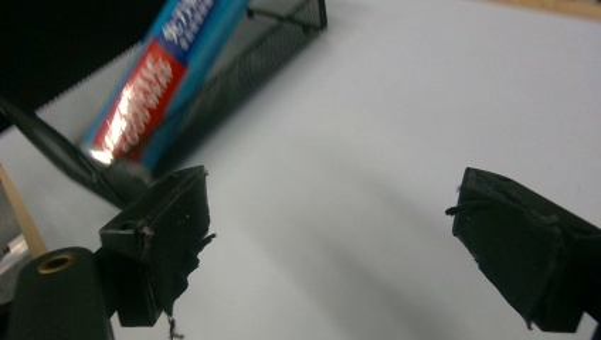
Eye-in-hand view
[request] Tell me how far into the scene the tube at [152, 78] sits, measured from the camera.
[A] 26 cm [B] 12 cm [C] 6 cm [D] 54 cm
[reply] [A]
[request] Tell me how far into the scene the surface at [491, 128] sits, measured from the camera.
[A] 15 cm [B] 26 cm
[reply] [B]
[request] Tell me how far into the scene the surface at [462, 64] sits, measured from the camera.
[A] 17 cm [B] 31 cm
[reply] [B]
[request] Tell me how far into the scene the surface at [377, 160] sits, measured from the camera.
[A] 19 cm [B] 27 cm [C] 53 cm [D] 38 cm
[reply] [B]
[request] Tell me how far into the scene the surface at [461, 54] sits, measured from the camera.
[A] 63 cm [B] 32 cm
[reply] [B]
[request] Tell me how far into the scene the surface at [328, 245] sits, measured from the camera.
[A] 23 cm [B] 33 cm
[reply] [A]
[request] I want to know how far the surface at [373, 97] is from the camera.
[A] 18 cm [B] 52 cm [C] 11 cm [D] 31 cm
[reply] [D]
